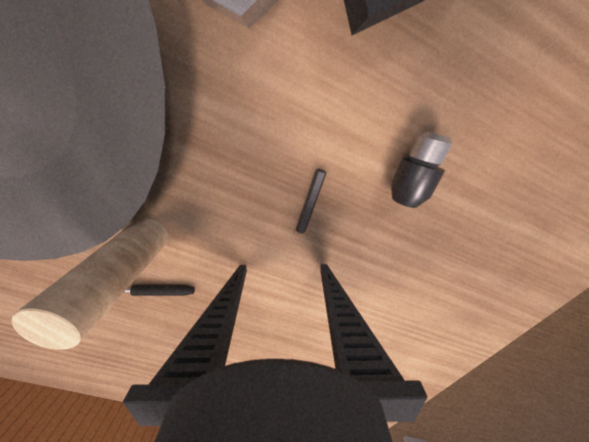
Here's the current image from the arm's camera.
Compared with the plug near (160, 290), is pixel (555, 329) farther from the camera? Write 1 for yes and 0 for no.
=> 1
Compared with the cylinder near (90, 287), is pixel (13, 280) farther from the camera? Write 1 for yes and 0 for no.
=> 1
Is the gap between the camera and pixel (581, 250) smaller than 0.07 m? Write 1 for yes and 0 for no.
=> 0
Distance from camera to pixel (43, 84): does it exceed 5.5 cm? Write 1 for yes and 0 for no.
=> 1
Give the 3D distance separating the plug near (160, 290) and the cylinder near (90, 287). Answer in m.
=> 0.069 m.
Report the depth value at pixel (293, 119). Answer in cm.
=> 11.2 cm.
